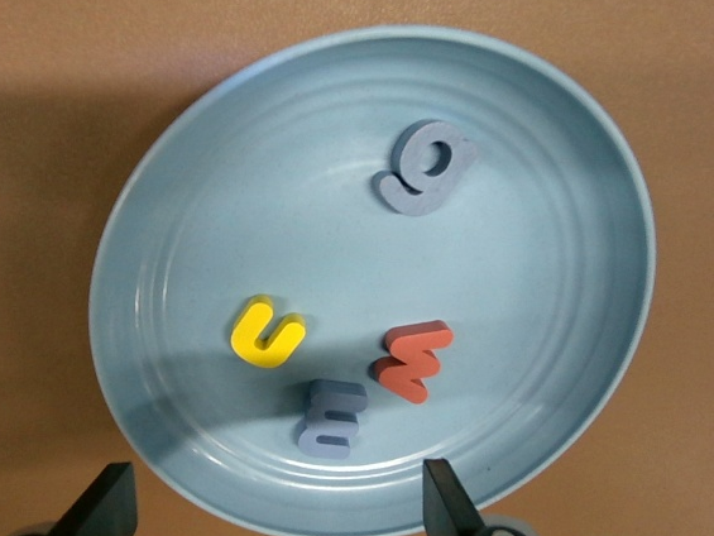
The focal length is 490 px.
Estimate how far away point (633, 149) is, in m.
0.180
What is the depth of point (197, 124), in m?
0.136
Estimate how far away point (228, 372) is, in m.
0.192
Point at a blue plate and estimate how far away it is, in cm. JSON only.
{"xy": [562, 312], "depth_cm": 19.6}
